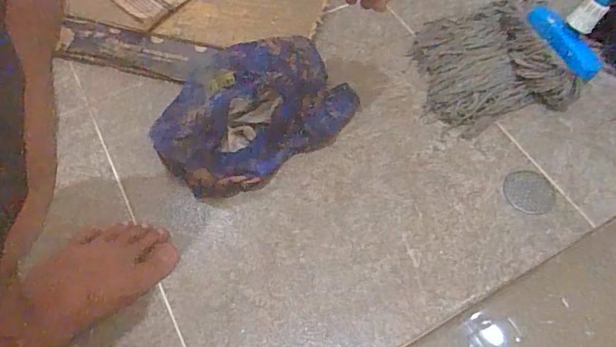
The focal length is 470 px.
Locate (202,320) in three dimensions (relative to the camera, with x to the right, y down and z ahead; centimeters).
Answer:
(-12.1, 16.7, 53.7)

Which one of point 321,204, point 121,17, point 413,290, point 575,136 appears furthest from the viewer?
point 121,17

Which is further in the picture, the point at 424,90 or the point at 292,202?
the point at 424,90

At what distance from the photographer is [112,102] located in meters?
0.695

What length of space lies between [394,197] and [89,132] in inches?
17.22

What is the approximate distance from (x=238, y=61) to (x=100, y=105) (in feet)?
0.707

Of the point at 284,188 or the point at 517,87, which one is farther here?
the point at 517,87

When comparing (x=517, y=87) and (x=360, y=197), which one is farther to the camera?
(x=517, y=87)

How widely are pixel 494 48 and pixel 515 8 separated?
0.280 ft

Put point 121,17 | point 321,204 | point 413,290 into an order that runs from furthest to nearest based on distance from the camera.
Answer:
1. point 121,17
2. point 321,204
3. point 413,290

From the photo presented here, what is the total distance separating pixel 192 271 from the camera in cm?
56.4

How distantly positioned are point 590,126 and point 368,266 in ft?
1.306

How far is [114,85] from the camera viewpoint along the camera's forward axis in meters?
0.713

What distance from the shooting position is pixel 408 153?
0.653m

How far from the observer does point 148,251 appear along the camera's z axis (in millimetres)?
556

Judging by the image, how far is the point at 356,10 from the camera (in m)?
0.805

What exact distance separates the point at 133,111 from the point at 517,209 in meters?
0.549

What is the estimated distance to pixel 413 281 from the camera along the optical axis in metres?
0.558

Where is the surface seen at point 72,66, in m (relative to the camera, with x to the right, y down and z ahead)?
(-0.364, -0.165, 0.728)

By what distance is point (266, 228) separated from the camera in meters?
0.591

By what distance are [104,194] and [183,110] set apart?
0.499 feet

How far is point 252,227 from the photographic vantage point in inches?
23.25

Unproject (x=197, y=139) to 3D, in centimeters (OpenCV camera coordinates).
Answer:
(-14.7, -4.5, 62.2)
